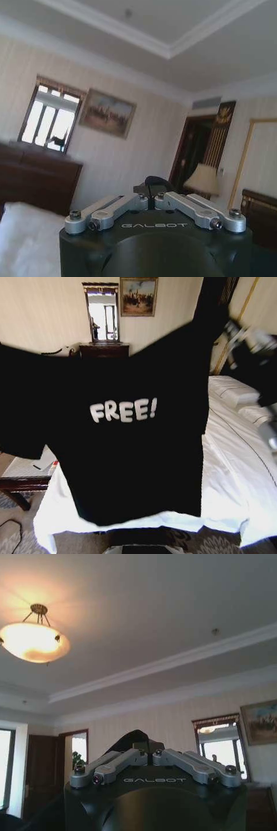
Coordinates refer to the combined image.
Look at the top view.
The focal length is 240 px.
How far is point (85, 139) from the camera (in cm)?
365.0
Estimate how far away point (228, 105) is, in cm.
316.6
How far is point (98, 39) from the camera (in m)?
3.034
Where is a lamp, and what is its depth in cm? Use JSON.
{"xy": [202, 178], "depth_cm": 275.5}
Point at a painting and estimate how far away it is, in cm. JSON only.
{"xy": [107, 112], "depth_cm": 373.6}
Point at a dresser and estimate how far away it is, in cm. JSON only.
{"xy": [24, 173], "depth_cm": 295.2}
